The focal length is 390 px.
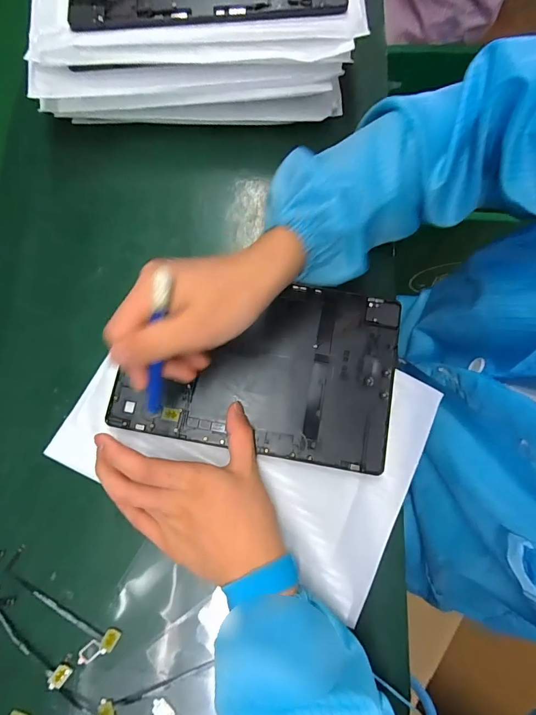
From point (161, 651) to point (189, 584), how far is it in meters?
0.049

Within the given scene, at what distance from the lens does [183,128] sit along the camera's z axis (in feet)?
1.285

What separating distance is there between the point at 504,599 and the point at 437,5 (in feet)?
2.663

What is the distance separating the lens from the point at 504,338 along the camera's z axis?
330 mm

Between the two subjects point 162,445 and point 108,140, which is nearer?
point 162,445

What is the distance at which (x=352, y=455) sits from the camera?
1.056 ft

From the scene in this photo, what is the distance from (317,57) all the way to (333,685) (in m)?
0.458

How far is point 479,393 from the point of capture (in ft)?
1.042

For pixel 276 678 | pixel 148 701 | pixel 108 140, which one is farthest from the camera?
pixel 108 140

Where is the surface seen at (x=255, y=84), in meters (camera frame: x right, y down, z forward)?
(-0.011, -0.244, 0.344)

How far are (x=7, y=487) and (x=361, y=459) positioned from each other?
29.5 cm

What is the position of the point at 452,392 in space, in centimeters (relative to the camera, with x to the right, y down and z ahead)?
(16.8, 3.2, 35.0)

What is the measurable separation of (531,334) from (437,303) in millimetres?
147

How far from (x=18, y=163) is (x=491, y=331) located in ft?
1.586

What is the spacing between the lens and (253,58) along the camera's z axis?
1.077 feet

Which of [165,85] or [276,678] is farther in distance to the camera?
[165,85]

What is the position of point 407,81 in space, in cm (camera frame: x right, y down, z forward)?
(23.0, -45.8, 63.7)

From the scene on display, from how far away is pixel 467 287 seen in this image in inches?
15.11

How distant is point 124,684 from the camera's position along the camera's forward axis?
0.288 m

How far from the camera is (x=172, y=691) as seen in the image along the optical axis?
0.940 feet

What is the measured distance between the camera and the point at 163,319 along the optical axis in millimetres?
232

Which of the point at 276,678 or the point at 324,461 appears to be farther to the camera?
the point at 324,461

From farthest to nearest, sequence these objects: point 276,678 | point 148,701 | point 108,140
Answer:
point 108,140, point 148,701, point 276,678
